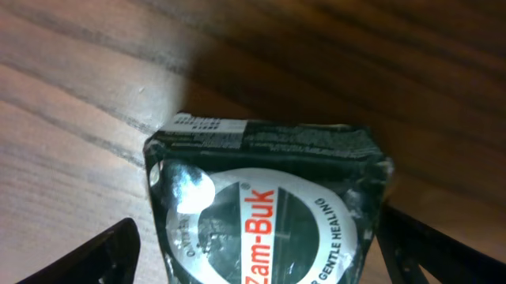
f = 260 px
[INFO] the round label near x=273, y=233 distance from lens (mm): 72
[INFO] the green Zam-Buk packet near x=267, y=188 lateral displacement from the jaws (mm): right 5
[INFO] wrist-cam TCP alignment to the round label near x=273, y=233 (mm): right 7 and up 18
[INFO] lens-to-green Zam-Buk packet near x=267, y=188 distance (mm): 65
